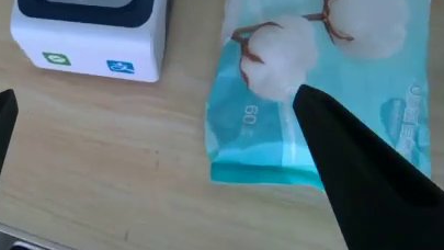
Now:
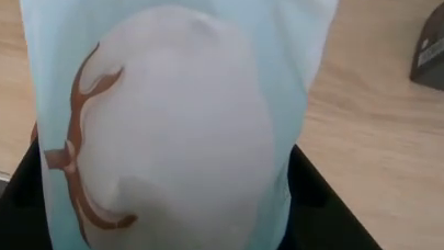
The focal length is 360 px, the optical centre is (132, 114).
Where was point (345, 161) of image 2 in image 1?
hidden
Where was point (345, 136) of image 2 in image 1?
hidden
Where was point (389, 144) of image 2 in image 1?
hidden
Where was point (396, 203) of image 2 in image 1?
out of view
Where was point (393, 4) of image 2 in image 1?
out of view
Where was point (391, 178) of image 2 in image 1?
hidden
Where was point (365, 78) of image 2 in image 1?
hidden
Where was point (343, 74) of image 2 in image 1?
hidden
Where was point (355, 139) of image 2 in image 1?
hidden
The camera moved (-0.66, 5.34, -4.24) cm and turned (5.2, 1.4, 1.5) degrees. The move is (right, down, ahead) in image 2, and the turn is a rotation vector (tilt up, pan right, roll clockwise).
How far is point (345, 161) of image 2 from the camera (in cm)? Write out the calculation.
Match in image 1: hidden, so can't triangulate
Depth ≈ 26.4 cm
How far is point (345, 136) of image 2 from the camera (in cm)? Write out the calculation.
Match in image 1: hidden, so can't triangulate
Depth ≈ 27.0 cm
